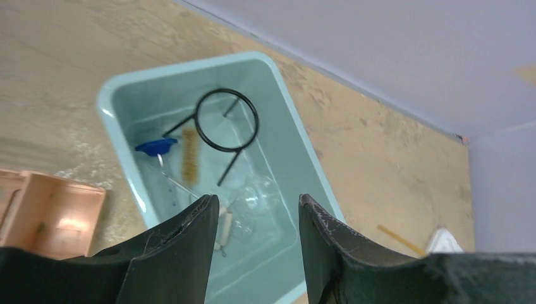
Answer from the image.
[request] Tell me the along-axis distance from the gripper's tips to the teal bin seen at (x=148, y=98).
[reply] 18.0cm
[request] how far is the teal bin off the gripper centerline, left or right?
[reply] left by 13.7cm
